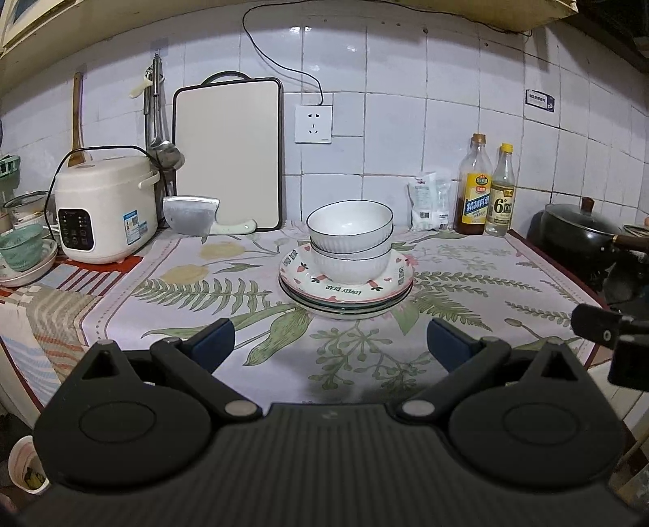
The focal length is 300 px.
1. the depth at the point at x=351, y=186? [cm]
73.1cm
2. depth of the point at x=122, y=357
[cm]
7.3cm
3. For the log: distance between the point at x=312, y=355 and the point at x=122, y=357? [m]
0.285m
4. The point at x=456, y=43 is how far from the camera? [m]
0.577m
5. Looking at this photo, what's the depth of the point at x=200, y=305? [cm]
42.3cm
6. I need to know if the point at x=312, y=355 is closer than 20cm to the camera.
No
